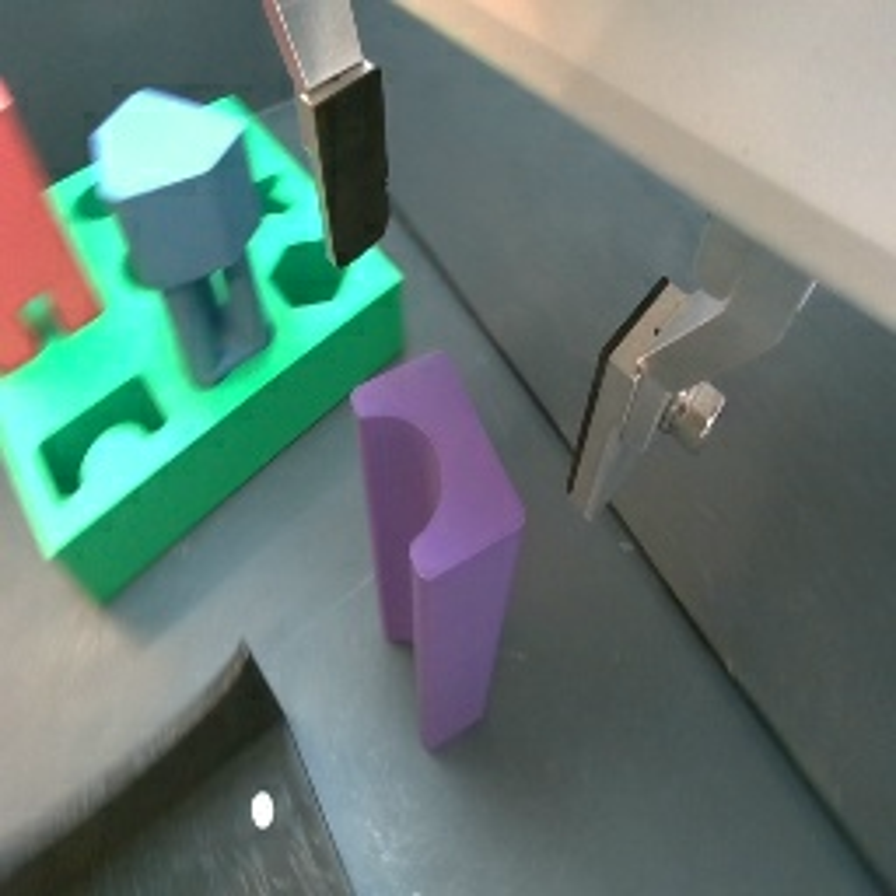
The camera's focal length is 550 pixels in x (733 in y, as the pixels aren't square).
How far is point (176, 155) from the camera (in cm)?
24.2
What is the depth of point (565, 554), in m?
0.326
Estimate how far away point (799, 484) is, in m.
0.271
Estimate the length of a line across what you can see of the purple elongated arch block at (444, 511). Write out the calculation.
Physical size ≈ 15.4 cm
Edge pixels: (424, 359), (474, 723)
Size in the image = √((474 - 424)² + (723 - 359)²) = 367 px
